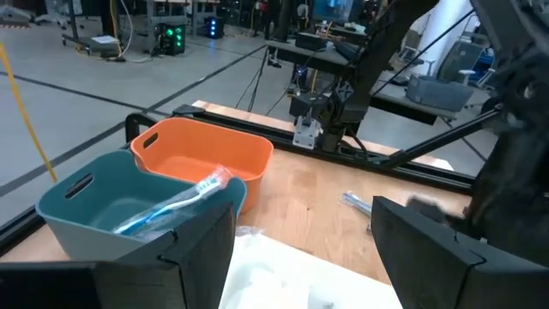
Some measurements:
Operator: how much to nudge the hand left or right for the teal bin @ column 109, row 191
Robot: Maybe 24.1 cm to the left.
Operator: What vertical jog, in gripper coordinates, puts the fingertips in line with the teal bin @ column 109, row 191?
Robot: It's 11.8 cm down in the gripper's frame.
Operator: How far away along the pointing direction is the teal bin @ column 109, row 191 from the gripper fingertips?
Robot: Around 24.2 cm to go.
